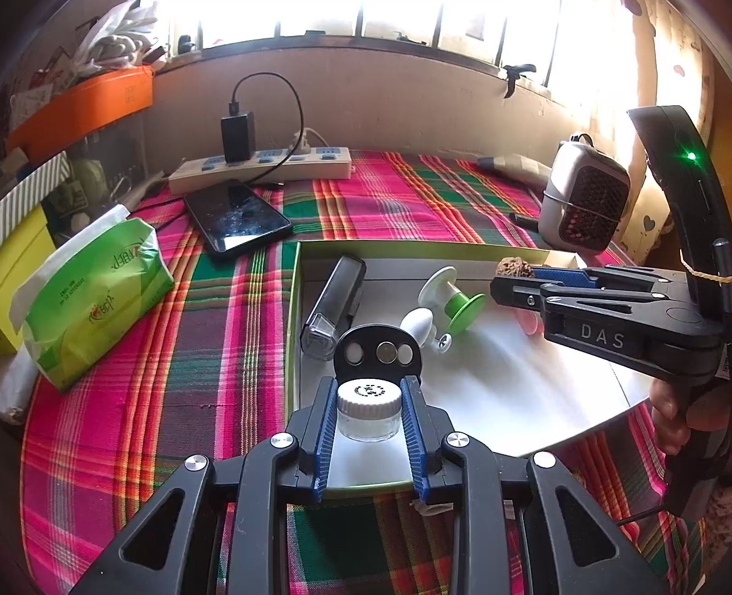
Input: Which one is more distant from the lens: the point at column 331, row 491 or the point at column 550, row 354?
Output: point at column 550, row 354
Input: Distance of the point at column 384, row 134 from camera < 1000mm?
Output: yep
Input: Range to the point at column 422, row 163 in mm? No need to be exact. Number only.
Output: 449
Input: From where this photo was taken, how far away is the point at column 290, row 438 in mm? No need to be exact. Number only.
Output: 76
Input: Any idea how far the point at column 290, row 438 is from the point at column 384, row 134 in mm? No need to be exact. Number only.
Output: 531
Input: Which of the point at column 389, row 501 and the point at column 163, row 250 is the camera farther from?
Output: point at column 163, row 250
Input: Checking: how far is the point at column 163, row 250 from the point at column 422, row 163 in mm? No need to be exact. Number only.
Output: 410
